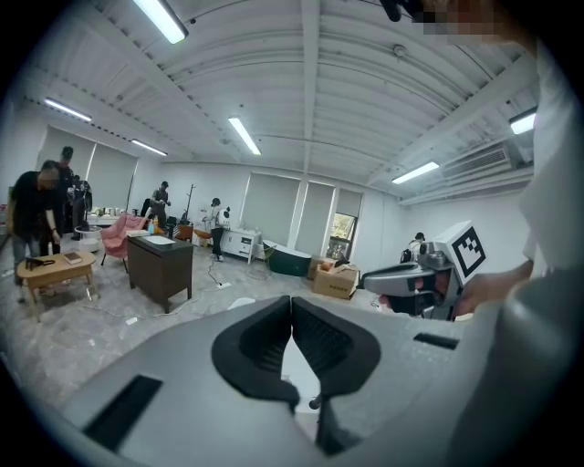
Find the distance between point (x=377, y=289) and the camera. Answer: 0.16m
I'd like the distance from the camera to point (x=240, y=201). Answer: 4.12m
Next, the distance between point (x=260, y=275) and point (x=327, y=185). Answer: 3.18m
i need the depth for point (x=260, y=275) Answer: 3.01m
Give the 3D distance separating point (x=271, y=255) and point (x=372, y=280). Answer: 3.25m
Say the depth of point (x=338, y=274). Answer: 2.56m
